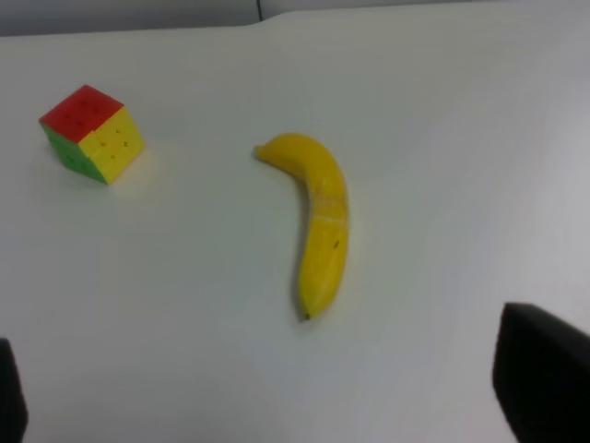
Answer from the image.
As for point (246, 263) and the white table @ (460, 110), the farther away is the white table @ (460, 110).
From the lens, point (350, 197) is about 46.5 cm away.
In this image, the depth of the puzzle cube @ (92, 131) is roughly 44.7 cm.
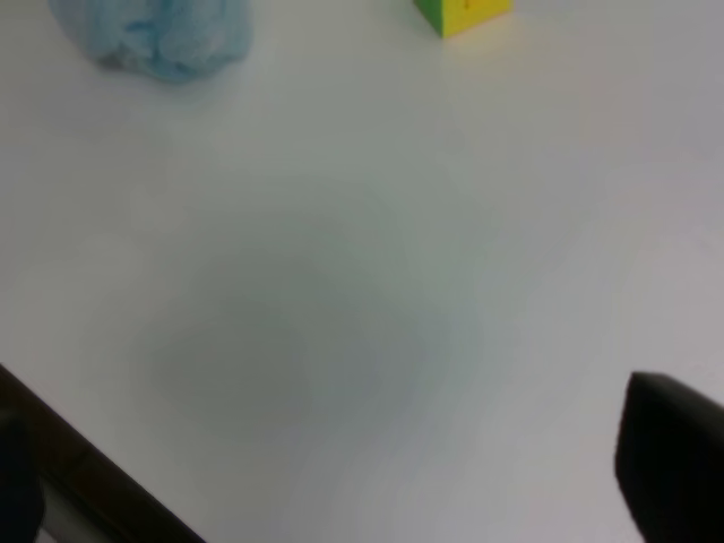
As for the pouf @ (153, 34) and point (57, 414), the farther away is the pouf @ (153, 34).
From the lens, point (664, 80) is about 44.1 cm away.
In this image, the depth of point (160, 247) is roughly 39.7 cm.
